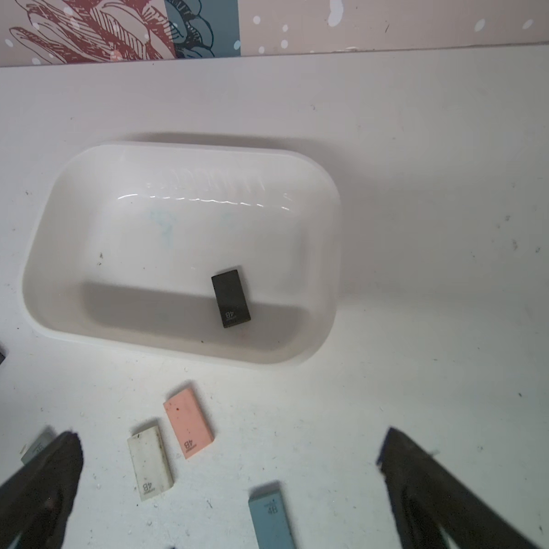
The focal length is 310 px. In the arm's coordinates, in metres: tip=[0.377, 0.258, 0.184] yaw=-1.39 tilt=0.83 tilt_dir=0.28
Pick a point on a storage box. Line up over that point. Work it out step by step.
Storage box: pixel (54, 228)
Where the gripper would land: (253, 414)
Offset right in the picture ≈ -0.171 m
Offset up in the picture ≈ 0.141 m
Picture right, in the arm's axes = (cos(yaw), sin(yaw)) = (cos(-1.39), sin(-1.39)) = (0.180, -0.984)
Picture up, in the arm's axes = (-sin(yaw), cos(yaw)) = (0.984, 0.180)
Move = offset right × picture right + offset up × picture up = -0.171 × (0.180, -0.984) + 0.141 × (0.984, 0.180) = (0.108, 0.194) m
New position = tip + move = (0.377, 0.258) + (0.108, 0.194) = (0.485, 0.452) m
Length of the move = √(0.108² + 0.194²) = 0.222 m
Already lined up (within 0.02 m)? 0.222 ≥ 0.02, so no
